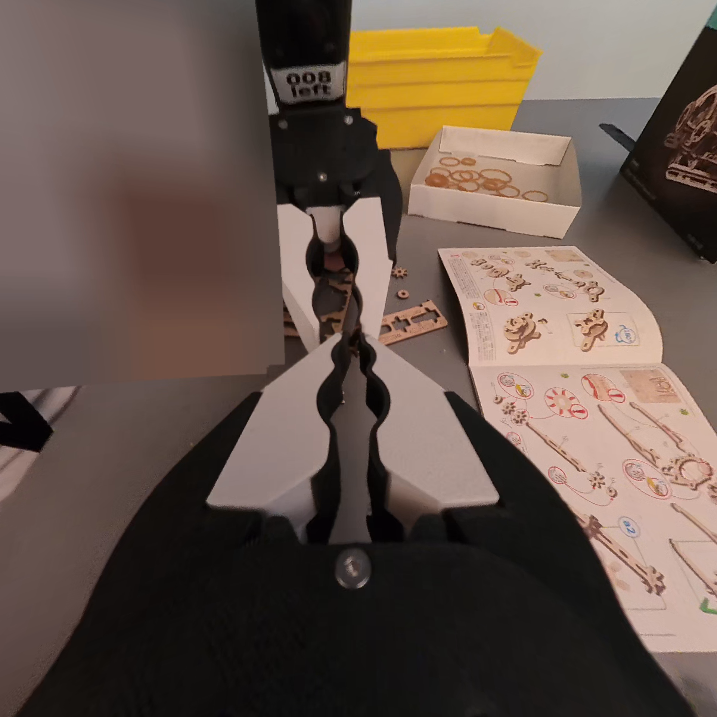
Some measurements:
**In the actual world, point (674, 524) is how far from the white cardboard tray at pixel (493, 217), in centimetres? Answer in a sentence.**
In the real scene, point (674, 524) and the white cardboard tray at pixel (493, 217) are separated by 29.0cm, point to point.

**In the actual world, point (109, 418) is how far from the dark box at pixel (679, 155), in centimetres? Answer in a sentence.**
In the real scene, point (109, 418) and the dark box at pixel (679, 155) are separated by 57.7cm, point to point.

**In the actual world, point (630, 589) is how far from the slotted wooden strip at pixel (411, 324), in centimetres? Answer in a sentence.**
In the real scene, point (630, 589) and the slotted wooden strip at pixel (411, 324) are separated by 19.4cm, point to point.

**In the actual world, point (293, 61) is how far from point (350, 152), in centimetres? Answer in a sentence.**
In the real scene, point (293, 61) and point (350, 152) are separated by 5.0cm, point to point.

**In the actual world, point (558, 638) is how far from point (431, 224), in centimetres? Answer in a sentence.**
In the real scene, point (558, 638) and point (431, 224) are separated by 35.7cm, point to point.

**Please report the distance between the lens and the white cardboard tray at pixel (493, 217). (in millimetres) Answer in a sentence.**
Measured from the camera, the white cardboard tray at pixel (493, 217) is 322mm away.

